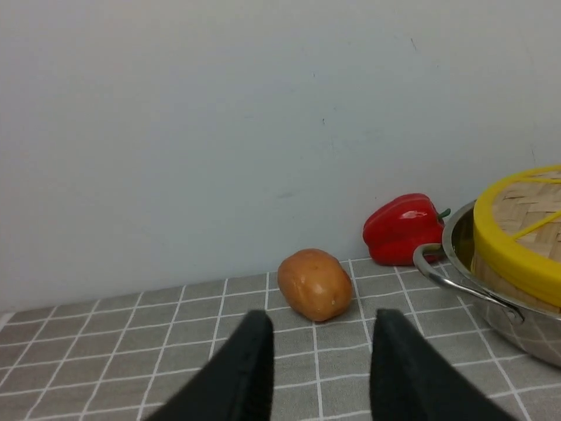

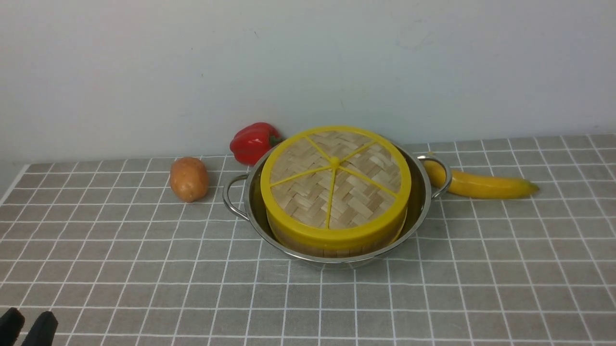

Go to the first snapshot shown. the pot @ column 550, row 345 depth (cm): 36.6
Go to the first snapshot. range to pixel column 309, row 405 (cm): 39.9
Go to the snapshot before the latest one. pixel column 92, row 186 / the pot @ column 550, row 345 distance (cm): 46.4
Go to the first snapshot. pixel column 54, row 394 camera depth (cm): 46.7
